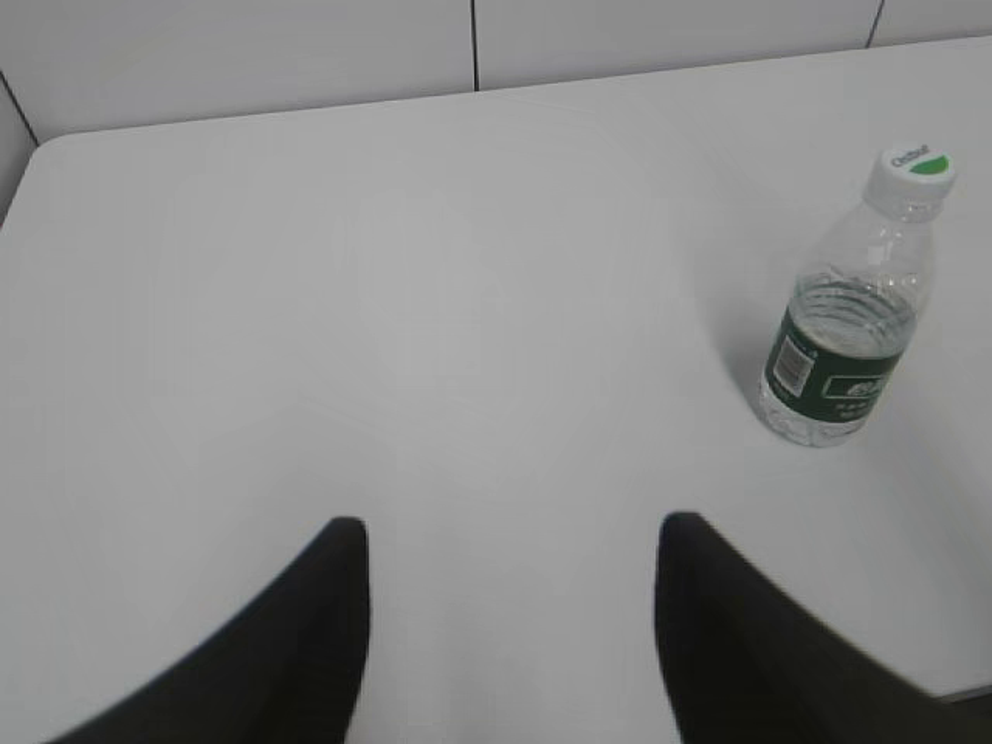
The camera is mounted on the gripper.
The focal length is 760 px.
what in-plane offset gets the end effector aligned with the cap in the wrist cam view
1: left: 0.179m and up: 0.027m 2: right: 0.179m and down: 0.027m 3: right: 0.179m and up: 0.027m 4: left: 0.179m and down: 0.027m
3: right: 0.179m and up: 0.027m
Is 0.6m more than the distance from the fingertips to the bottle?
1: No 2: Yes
2: Yes
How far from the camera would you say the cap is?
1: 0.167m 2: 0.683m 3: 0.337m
3: 0.337m
